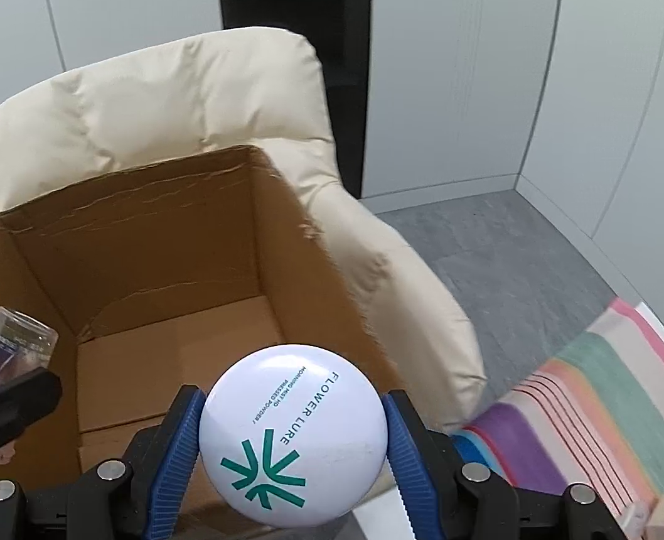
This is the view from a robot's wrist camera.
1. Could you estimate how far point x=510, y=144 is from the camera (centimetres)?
131.4 cm
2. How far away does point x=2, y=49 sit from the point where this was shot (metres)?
0.502 m
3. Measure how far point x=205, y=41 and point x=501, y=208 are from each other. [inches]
49.1 in
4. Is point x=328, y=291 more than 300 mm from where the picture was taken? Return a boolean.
False
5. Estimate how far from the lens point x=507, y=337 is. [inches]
38.2 in
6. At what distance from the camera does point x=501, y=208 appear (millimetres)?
1385 mm
